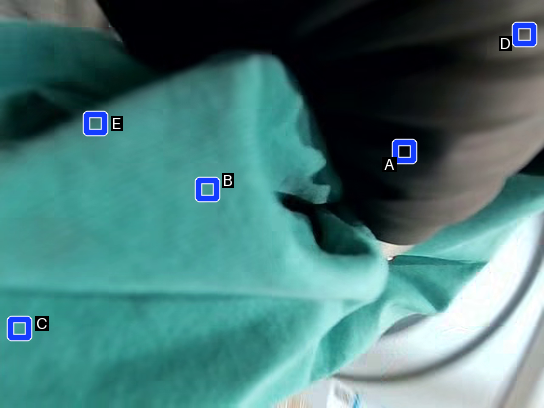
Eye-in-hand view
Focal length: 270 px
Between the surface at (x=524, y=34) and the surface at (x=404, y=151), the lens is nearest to the surface at (x=524, y=34).
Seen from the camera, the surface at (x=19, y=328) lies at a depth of 7 cm.
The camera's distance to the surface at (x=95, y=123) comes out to 7 cm.
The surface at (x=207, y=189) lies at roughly 7 cm from the camera.
